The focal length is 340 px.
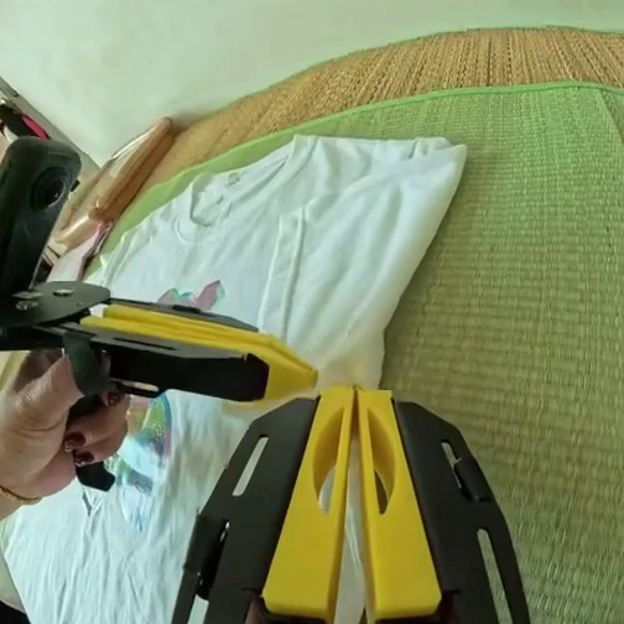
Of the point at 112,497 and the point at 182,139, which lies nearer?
the point at 112,497

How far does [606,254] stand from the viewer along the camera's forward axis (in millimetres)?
158

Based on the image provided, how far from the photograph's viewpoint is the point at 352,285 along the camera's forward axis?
0.237 metres

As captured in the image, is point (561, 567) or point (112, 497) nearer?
point (561, 567)

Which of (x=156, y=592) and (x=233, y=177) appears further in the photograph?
(x=233, y=177)

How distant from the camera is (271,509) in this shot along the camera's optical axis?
2.67 inches

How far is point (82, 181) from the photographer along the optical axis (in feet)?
3.442

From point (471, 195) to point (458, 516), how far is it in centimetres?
23.3

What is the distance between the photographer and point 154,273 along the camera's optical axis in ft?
1.411

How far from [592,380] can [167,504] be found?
0.918 ft

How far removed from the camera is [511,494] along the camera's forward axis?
0.121 meters

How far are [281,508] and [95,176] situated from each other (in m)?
1.217

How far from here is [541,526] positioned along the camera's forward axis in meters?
0.106

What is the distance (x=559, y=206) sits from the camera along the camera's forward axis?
0.630ft

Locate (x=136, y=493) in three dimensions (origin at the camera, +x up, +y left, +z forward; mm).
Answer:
(-138, 149, 240)

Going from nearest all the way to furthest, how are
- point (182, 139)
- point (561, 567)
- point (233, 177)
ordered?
point (561, 567) < point (233, 177) < point (182, 139)

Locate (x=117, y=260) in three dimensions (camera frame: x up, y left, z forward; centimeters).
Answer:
(9.6, 31.6, 53.0)

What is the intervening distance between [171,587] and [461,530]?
0.221 m

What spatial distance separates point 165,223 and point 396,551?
21.17 inches

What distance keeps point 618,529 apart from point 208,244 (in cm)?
41.5

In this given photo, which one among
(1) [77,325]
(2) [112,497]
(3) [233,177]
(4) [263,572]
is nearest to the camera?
(4) [263,572]

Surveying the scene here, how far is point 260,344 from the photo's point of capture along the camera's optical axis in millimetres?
162

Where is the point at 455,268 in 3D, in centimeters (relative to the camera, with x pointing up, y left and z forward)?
(3.0, -8.8, 20.7)
